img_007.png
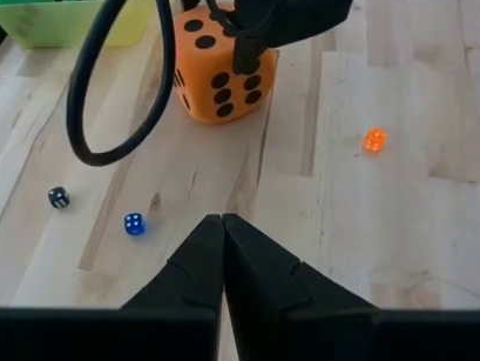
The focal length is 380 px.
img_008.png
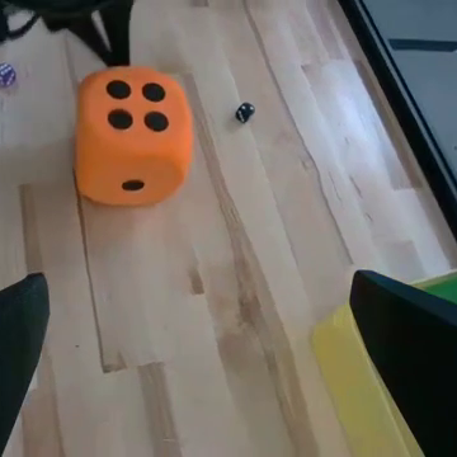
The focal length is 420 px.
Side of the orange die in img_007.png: right.
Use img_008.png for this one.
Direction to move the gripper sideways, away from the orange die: right.
